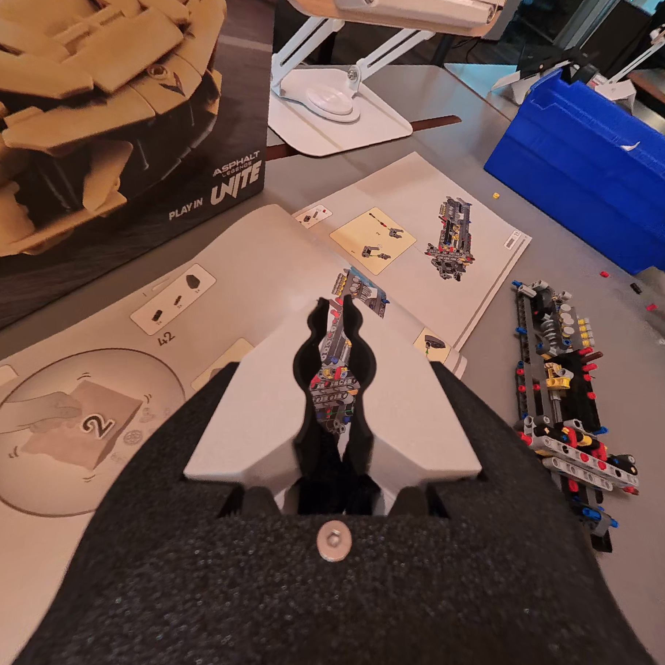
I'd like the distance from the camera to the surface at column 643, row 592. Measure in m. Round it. Roughly 0.19 m.
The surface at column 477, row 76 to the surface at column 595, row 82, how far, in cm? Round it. Roughly 82 cm.
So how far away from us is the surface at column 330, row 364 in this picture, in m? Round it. Roughly 0.19 m.
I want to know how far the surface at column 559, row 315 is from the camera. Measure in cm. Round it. Roughly 27 cm.
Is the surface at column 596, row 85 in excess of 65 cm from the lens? Yes.
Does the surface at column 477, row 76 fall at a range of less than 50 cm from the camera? No.
